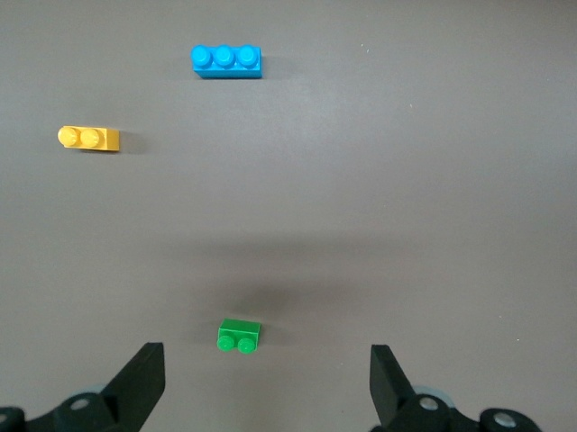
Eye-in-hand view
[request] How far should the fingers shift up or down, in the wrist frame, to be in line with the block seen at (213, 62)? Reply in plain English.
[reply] 0.251 meters up in the wrist view.
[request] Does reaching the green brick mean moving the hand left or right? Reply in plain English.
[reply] Left, that's it.
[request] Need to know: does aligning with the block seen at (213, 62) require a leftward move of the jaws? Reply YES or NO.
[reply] YES.
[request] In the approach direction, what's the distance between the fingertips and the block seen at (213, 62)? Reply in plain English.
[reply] 0.340 meters in the pointing direction.
